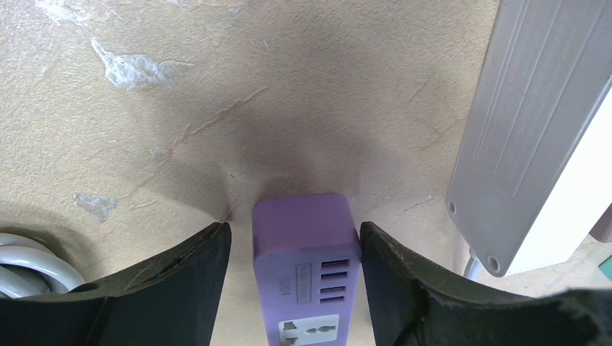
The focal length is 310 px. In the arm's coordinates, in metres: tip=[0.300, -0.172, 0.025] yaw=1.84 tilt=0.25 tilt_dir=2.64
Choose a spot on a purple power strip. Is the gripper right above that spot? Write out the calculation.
Purple power strip: pixel (307, 250)
Where the gripper would land: (294, 228)
Offset right in the picture ≈ 0.003 m
Offset up in the picture ≈ 0.006 m (measured parallel to the ground, though from here the point appears below the landing spot)
Picture right, in the arm's axes = (cos(yaw), sin(yaw)) = (cos(1.84), sin(1.84)) = (-0.266, 0.964)
Picture up, in the arm's axes = (-sin(yaw), cos(yaw)) = (-0.964, -0.266)
Move = offset right × picture right + offset up × picture up = 0.003 × (-0.266, 0.964) + 0.006 × (-0.964, -0.266) = (-0.007, 0.001) m
New position = tip + move = (0.300, -0.172) + (-0.007, 0.001) = (0.293, -0.171) m
Length of the move = √((-0.007)² + 0.001²) = 0.007 m
Lined up (within 0.02 m)? 0.007 < 0.02, so yes
